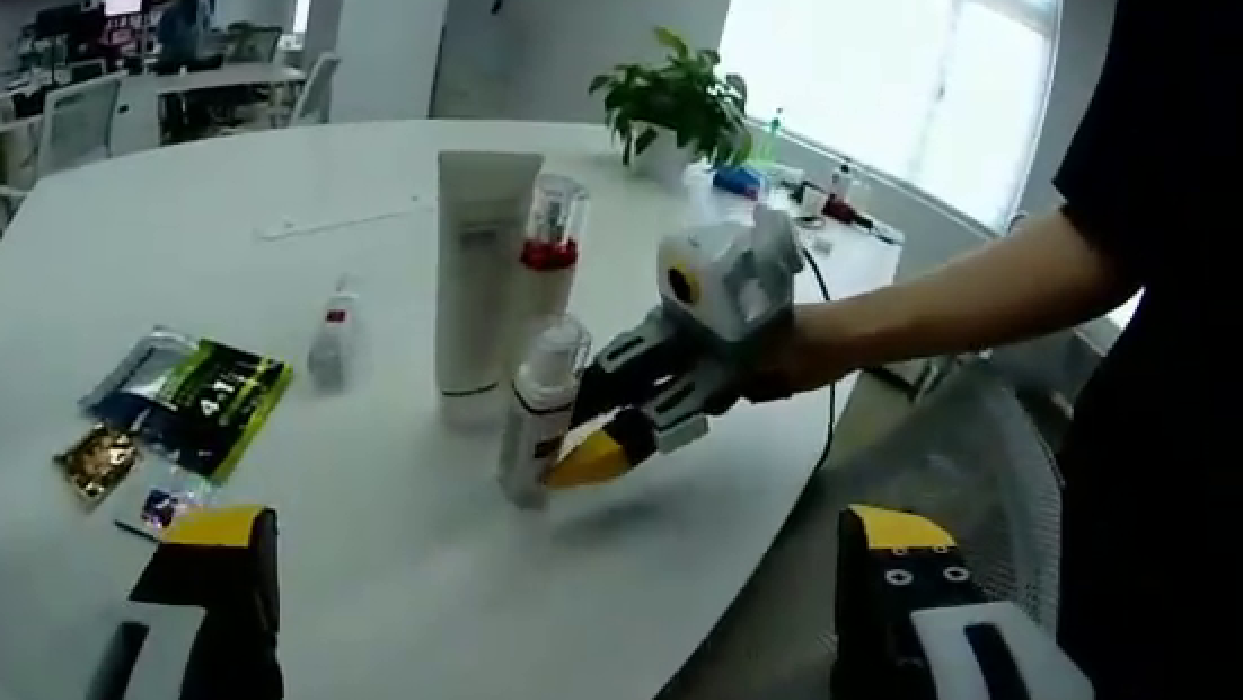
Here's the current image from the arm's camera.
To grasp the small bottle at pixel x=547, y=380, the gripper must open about 3.2 cm.
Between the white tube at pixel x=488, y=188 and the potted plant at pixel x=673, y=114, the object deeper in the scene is the potted plant.
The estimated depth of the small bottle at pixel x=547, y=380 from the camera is 23.9 cm.
